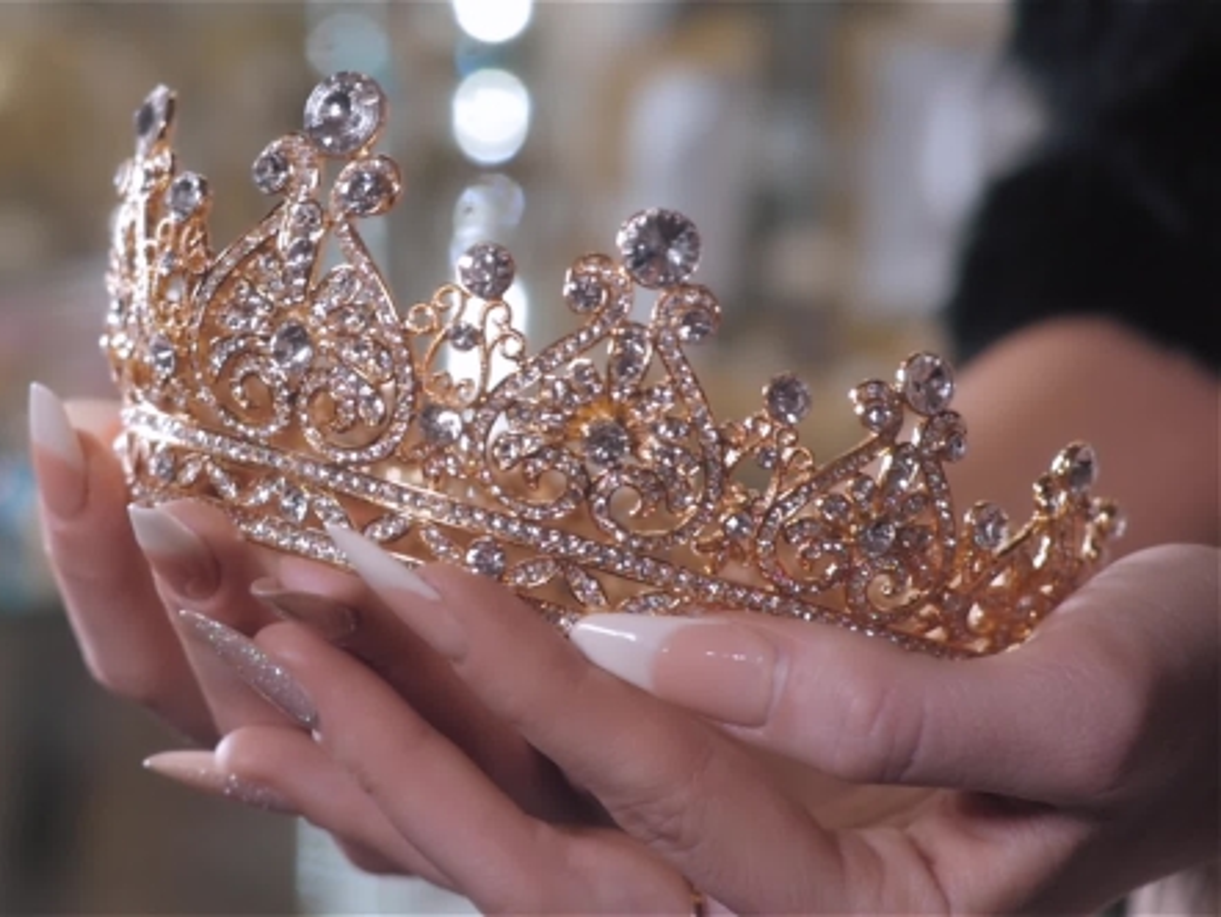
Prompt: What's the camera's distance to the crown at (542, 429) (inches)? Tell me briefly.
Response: 12.6 inches, roughly.

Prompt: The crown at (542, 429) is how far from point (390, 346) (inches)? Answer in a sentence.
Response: My estimate is 0.9 inches.

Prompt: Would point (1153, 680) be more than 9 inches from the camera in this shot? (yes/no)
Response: Yes.

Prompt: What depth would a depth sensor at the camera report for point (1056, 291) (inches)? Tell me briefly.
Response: Looks like 17.7 inches.

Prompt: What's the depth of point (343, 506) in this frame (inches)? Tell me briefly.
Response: Looks like 12.9 inches.

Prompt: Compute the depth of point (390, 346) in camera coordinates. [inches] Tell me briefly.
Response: Looks like 12.8 inches.

